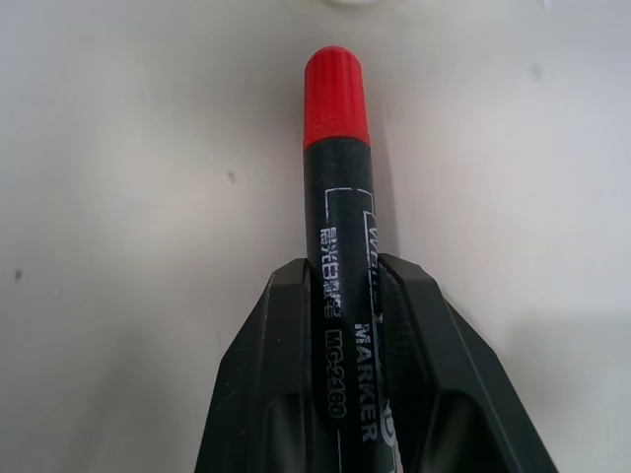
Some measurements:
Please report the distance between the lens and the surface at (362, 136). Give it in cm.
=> about 9.6 cm
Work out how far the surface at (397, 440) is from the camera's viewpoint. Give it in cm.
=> about 7.3 cm
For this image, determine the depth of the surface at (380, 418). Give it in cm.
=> about 7.7 cm
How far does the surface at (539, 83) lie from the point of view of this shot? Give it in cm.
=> about 12.9 cm
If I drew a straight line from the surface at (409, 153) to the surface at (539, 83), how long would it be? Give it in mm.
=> about 54 mm
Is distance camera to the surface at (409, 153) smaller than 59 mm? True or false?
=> false
